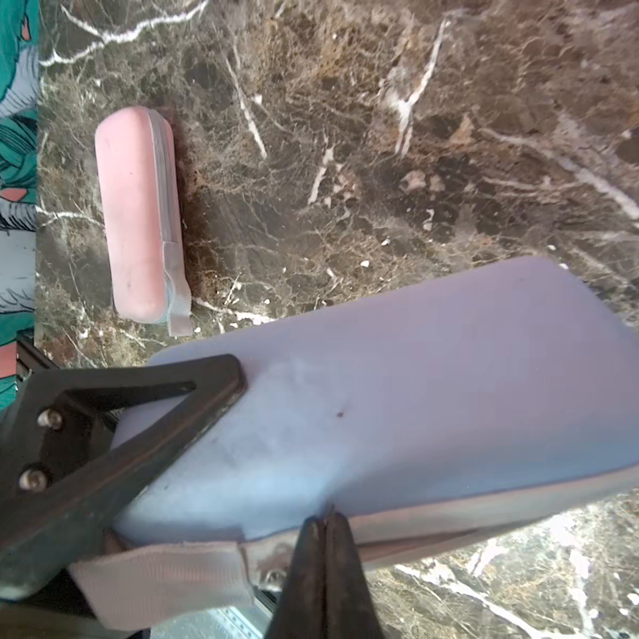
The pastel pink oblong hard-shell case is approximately 2.8 in in width.
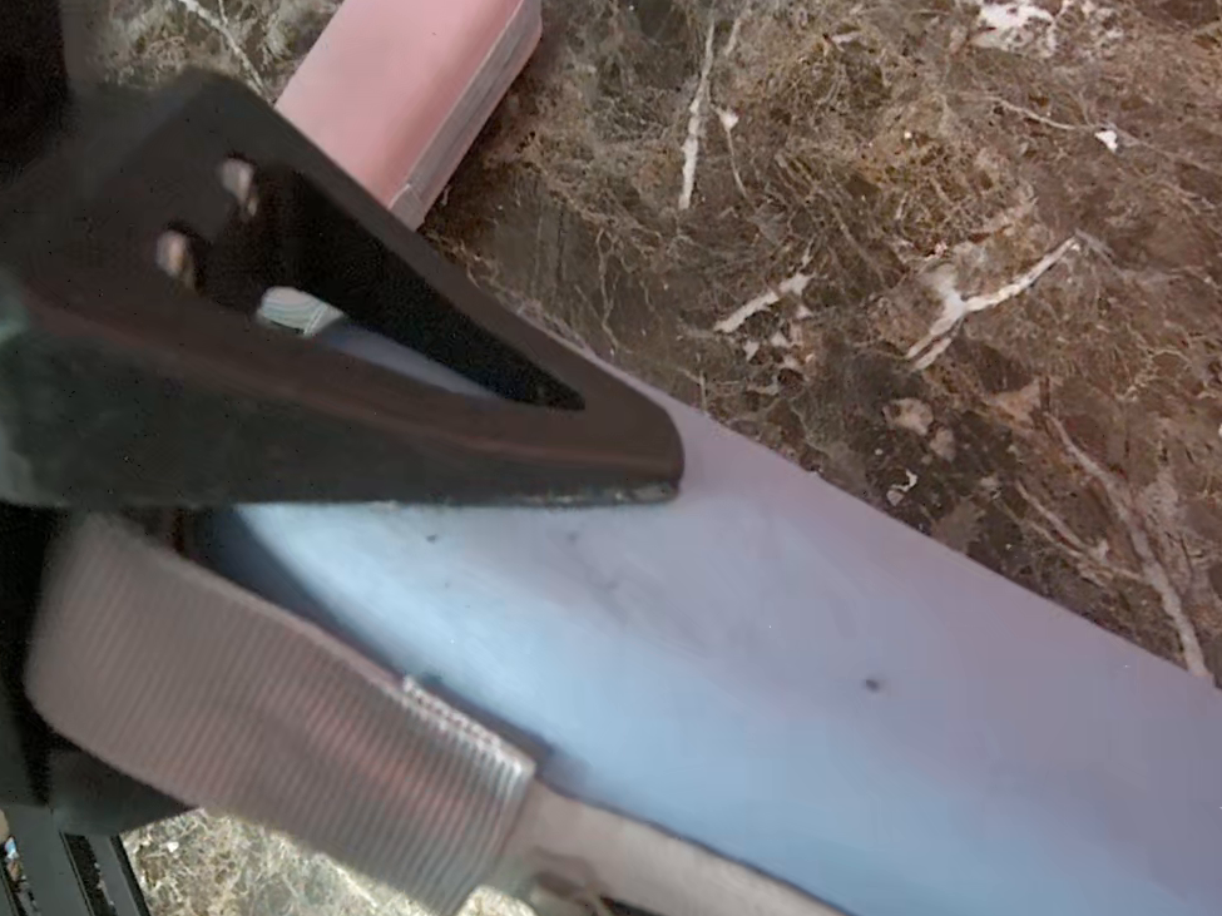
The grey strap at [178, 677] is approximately 0.8 in in width.
